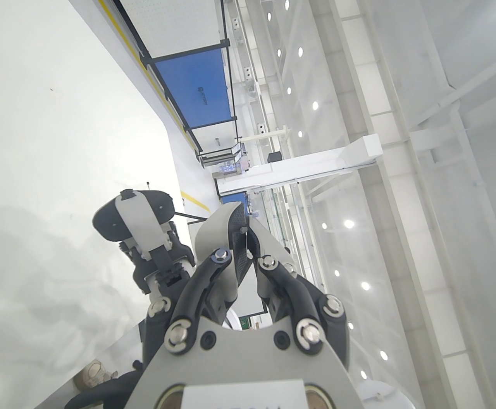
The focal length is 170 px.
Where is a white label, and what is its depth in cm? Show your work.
Position in the image: (274, 394)
Opposite edges: (183, 394), (305, 394)
Size in pixels = 305 - 183 = 122 px
Physical size ~ 3.3 cm
Depth = focal length * physical size / size in pixels = 170 * 3.3 / 122 = 4.6 cm
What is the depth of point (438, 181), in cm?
219.0
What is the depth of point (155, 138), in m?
0.55
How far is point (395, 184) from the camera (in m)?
2.51
